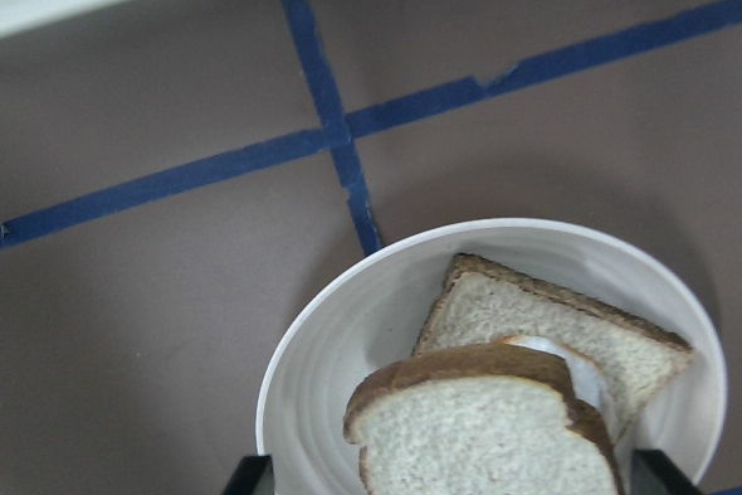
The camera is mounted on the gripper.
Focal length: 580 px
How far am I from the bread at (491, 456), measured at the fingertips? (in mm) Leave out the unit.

67

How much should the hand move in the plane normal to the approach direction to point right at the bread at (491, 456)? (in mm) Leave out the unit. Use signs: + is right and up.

(21, -25)

